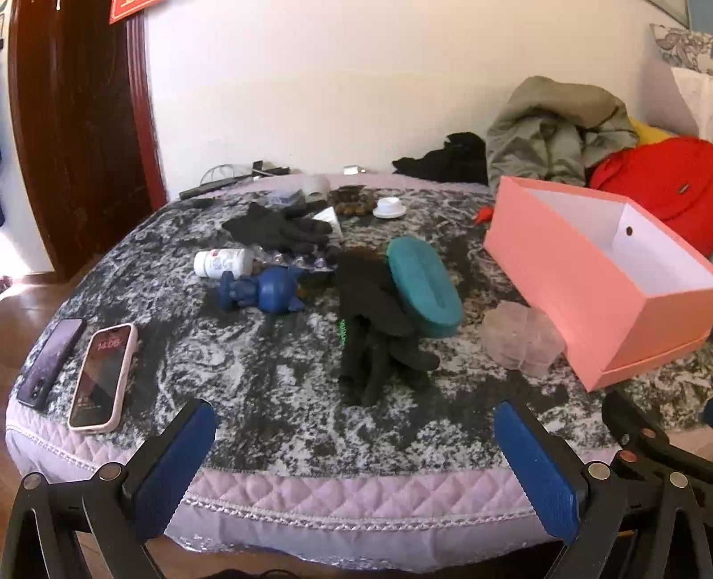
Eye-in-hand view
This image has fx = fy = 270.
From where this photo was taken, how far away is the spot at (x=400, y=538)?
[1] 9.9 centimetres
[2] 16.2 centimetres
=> 2
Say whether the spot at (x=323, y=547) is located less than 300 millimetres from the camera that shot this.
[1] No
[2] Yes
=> 2
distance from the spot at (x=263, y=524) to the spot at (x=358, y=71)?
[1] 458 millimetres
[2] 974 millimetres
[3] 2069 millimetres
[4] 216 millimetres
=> 2
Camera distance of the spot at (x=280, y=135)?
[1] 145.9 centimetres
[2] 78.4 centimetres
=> 2
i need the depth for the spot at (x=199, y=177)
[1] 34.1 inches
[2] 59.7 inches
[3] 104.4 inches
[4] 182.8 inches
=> 1
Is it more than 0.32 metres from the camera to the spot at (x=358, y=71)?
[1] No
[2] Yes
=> 2
